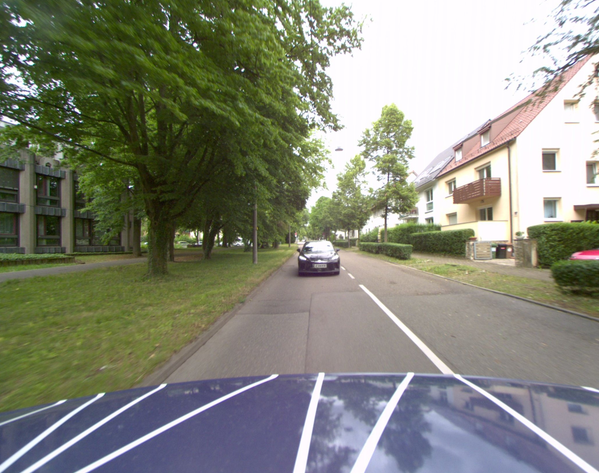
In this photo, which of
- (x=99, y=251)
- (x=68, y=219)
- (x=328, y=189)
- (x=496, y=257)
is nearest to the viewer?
(x=496, y=257)

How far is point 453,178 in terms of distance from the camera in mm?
20967

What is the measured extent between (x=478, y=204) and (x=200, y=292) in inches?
747

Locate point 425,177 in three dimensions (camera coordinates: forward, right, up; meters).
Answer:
(27.54, 13.84, 6.36)

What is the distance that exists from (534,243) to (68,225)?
32.0m

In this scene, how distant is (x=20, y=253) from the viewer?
21.0m

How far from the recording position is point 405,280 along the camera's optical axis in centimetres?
964

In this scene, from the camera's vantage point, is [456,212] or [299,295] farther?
[456,212]

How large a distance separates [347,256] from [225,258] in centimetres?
1083

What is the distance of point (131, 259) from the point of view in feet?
74.4

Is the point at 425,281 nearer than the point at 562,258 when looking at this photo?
Yes

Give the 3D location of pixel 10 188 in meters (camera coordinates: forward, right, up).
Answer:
(20.77, -20.25, 3.34)

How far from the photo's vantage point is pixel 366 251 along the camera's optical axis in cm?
2595

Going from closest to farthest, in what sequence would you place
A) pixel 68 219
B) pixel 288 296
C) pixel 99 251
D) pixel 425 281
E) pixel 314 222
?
pixel 288 296 < pixel 425 281 < pixel 68 219 < pixel 99 251 < pixel 314 222

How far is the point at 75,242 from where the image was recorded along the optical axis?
2446 centimetres

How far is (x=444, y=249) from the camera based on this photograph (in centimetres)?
1720

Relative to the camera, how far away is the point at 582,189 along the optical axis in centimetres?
1399

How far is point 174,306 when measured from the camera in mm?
6786

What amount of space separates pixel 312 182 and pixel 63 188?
25017mm

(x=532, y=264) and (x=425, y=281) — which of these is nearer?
(x=425, y=281)

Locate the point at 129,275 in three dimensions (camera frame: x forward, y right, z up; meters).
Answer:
(13.55, -8.10, -1.89)

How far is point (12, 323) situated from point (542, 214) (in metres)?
21.7

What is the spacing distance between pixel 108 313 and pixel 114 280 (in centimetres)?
656
